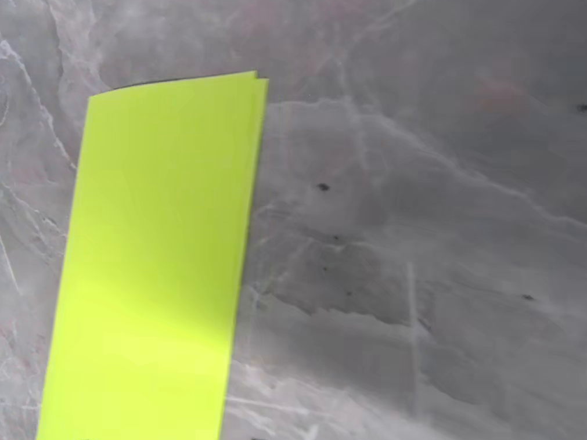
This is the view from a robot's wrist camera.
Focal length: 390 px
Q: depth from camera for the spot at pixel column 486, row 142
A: 0.162 metres
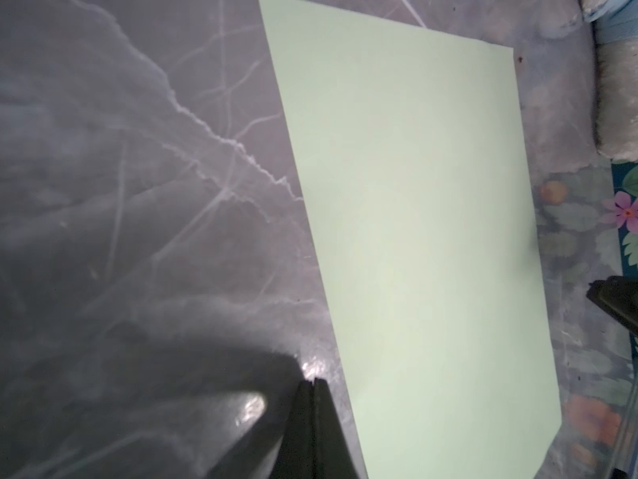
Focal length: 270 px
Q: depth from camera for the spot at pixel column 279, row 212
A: 0.094 metres
